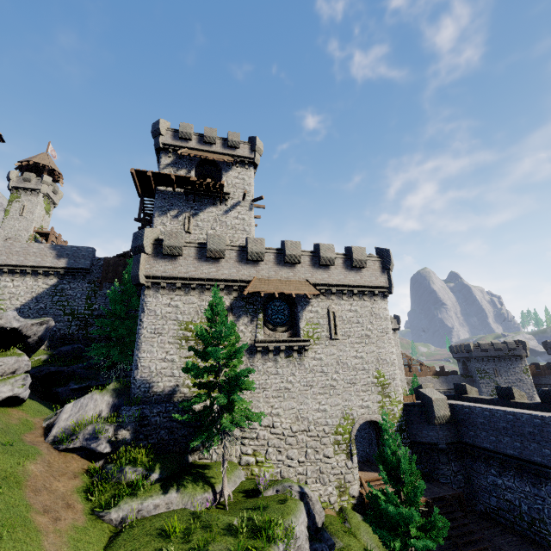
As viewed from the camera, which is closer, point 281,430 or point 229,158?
point 281,430

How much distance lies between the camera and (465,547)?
14.7 meters

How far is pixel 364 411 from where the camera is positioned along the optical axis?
67.1 ft

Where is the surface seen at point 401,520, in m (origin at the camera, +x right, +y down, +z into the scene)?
(5.06, 9.84, 11.06)

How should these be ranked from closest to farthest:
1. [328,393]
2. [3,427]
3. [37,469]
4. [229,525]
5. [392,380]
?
[229,525] → [37,469] → [3,427] → [328,393] → [392,380]

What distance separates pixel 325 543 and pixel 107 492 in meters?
10.4

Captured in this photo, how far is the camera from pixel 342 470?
1841 centimetres

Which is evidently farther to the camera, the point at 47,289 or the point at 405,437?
the point at 47,289

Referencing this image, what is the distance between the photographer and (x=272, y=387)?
756 inches

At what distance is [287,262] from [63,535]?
18.0 meters

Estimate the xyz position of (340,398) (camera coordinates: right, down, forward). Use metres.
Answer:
(4.78, 9.02, 20.27)

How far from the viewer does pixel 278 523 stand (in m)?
11.5

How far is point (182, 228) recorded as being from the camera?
26688mm

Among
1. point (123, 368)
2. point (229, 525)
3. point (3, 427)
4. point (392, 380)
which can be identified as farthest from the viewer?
point (123, 368)

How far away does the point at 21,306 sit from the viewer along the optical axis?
27812 millimetres

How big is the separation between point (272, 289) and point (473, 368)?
61578 mm

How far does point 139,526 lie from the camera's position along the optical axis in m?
11.1

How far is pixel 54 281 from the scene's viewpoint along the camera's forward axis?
96.0 feet

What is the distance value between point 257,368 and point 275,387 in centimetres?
182

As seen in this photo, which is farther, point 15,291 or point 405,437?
point 15,291

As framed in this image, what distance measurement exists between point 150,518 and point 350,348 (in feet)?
51.6

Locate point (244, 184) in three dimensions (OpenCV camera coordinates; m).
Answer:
(-3.34, -9.93, 30.11)

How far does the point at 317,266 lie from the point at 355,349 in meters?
7.21
